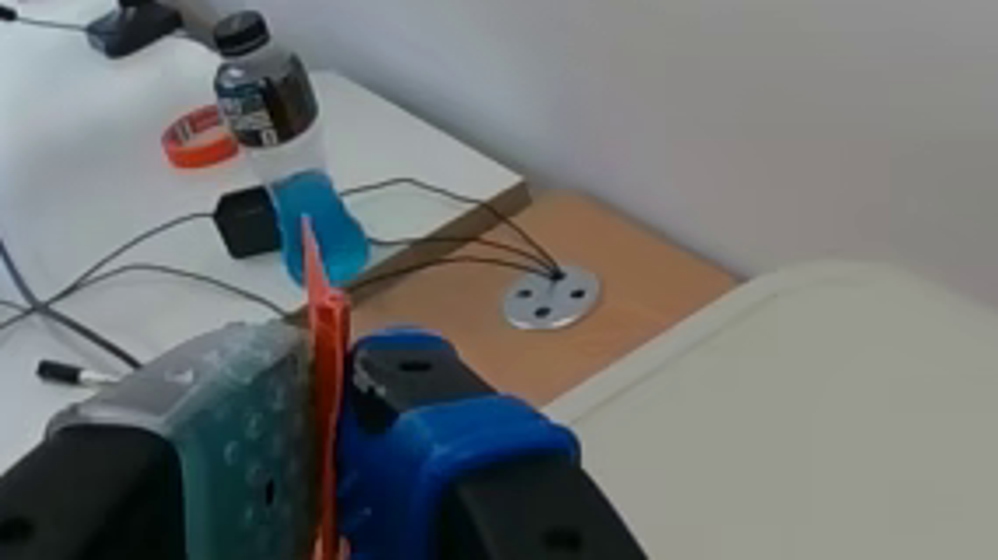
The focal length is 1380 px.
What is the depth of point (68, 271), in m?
1.216
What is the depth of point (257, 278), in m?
1.128
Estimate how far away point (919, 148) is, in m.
0.755
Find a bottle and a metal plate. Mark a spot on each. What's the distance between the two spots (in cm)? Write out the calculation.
Bottle: pixel (267, 96), depth ≈ 99.4 cm
Metal plate: pixel (537, 302), depth ≈ 101.6 cm
Gap in the image plane ≈ 24.6 cm
Depth gap = 101.6 - 99.4 = 2.2 cm
Distance = √(gap in the image plane² + depth gap²) = √(24.6² + 2.2²) = 24.7 cm
